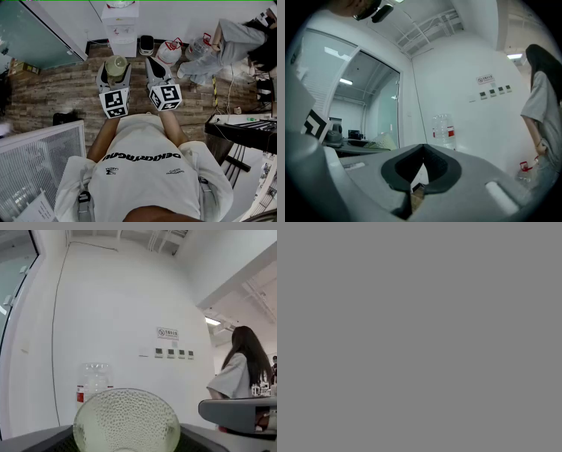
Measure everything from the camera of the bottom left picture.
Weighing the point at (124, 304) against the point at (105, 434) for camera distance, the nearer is the point at (105, 434).
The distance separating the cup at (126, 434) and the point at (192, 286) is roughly 202 cm.
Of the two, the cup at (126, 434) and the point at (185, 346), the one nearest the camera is the cup at (126, 434).
